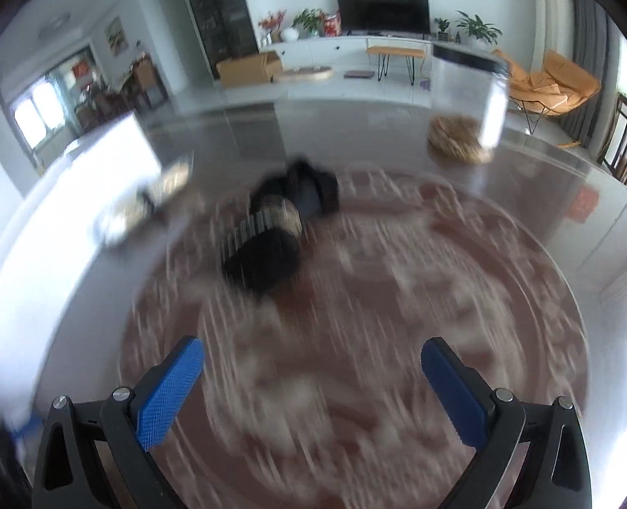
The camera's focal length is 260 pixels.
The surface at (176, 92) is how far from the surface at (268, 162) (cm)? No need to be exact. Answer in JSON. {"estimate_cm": 432}
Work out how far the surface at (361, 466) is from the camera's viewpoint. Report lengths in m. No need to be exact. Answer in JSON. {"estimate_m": 0.09}
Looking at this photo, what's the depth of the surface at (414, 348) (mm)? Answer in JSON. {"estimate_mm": 128}
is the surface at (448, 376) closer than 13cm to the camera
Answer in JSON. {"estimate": true}
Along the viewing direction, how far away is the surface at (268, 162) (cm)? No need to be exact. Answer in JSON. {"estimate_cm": 26}
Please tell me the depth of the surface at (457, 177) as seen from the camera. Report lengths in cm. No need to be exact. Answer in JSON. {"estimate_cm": 21}
